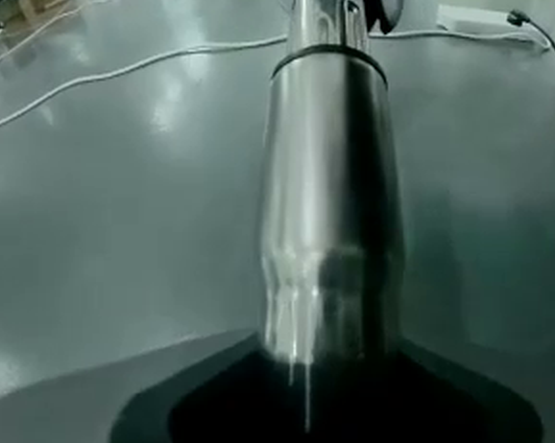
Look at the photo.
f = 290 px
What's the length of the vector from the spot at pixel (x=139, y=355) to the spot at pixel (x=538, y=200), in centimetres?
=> The distance is about 41.2 centimetres.
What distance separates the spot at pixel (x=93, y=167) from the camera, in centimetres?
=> Looks like 35.7 centimetres.
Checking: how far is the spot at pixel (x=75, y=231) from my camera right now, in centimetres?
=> I'd estimate 30.3 centimetres.
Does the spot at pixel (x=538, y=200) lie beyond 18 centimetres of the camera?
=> yes
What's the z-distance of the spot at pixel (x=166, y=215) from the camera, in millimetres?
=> Close to 295 millimetres.
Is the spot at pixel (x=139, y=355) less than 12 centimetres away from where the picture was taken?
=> no
